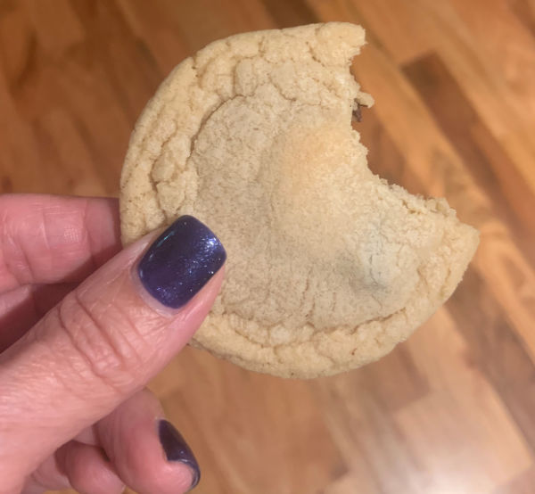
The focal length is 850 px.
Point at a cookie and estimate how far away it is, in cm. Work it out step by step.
Location: (292, 204)
Edge pixels: (195, 54), (385, 351)
Span in the image = sqrt((385 - 195)**2 + (351 - 54)**2) = 353 px
Real span ~ 6.9 cm
Distance = focal length * real span / span in the image = 850 * 6.9 / 353 = 16.6 cm
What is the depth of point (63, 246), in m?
0.208
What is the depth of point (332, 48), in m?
0.167
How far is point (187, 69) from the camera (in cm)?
17.1
